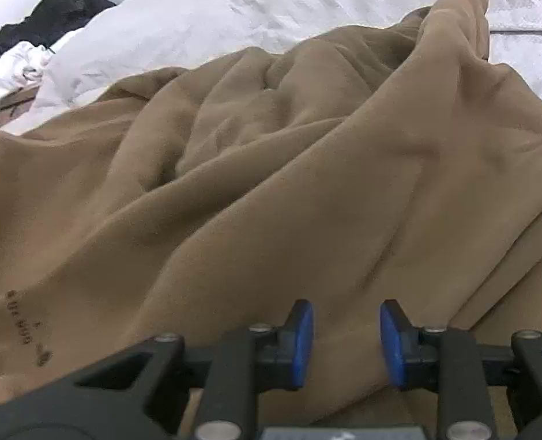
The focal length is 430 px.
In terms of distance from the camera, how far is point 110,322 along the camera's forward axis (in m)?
0.225

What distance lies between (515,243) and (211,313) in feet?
0.440

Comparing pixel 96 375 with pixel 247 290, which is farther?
pixel 247 290

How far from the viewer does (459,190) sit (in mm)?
195

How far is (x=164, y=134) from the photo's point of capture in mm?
310

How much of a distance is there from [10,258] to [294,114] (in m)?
0.268

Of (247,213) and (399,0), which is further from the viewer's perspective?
(399,0)

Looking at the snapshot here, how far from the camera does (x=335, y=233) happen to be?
0.179 m

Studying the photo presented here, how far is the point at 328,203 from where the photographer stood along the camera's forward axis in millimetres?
181

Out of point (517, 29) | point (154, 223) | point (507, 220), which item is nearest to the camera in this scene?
point (507, 220)

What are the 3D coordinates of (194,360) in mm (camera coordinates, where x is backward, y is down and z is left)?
(-90, 31, 18)

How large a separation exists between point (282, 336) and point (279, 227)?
7.8 cm

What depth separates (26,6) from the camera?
3.442ft

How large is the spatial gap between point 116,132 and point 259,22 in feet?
1.056

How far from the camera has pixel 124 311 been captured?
22.6 cm

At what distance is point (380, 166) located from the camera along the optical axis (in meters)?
0.187

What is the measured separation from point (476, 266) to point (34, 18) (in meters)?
1.313

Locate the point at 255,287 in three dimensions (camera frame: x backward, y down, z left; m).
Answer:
(-0.172, 0.027, 0.007)

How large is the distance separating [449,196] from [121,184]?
210 millimetres

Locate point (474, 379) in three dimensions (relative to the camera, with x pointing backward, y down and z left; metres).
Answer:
(-0.068, 0.030, -0.036)

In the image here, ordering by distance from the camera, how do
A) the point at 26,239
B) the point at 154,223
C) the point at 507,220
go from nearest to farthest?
the point at 507,220 < the point at 154,223 < the point at 26,239

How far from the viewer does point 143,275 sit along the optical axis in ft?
0.739

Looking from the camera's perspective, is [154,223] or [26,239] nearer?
[154,223]
